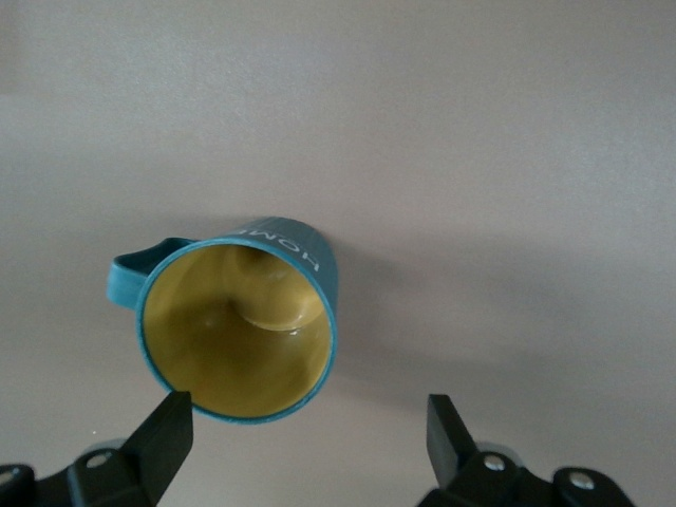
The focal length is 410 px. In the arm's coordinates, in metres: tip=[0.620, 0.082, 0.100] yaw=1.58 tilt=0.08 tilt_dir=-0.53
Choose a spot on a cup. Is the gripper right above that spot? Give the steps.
Cup: pixel (233, 306)
Going straight down, the gripper lands at: (315, 392)
Gap right in the image ≈ -0.060 m
Gap up in the image ≈ 0.009 m
Image right, in the arm's axes = (cos(yaw), sin(yaw)) = (cos(1.58), sin(1.58)) = (-0.009, 1.000)
Image up, in the arm's axes = (-sin(yaw), cos(yaw)) = (-1.000, -0.009)
Move = gap right × image right + gap up × image up = -0.060 × (-0.009, 1.000) + 0.009 × (-1.000, -0.009) = (-0.008, -0.060) m
Goal = tip + move = (0.620, 0.082) + (-0.008, -0.060) = (0.612, 0.022) m
Length of the move = √((-0.008)² + (-0.060)²) = 0.061 m
Lined up (within 0.02 m)? 0.061 ≥ 0.02, so no
